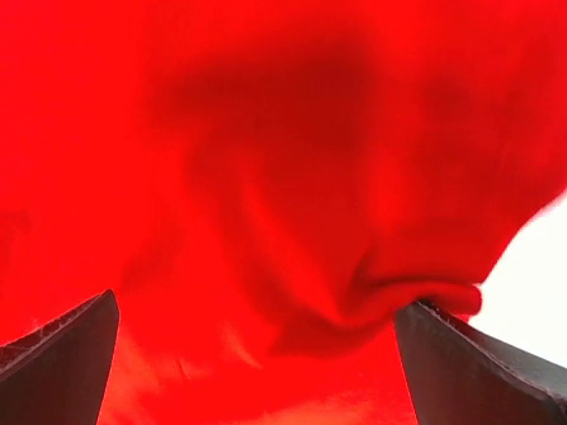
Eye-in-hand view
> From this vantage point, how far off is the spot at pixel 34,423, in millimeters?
That's 92 mm.
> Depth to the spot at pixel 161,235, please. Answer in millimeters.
Around 146 mm.
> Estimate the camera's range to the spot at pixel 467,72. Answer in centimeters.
Depth: 12.3 cm.
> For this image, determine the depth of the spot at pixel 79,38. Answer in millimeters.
The depth is 123 mm.
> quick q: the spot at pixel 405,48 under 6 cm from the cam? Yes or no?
No.
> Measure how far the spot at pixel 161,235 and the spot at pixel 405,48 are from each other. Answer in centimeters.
That's roughly 8.3 cm.
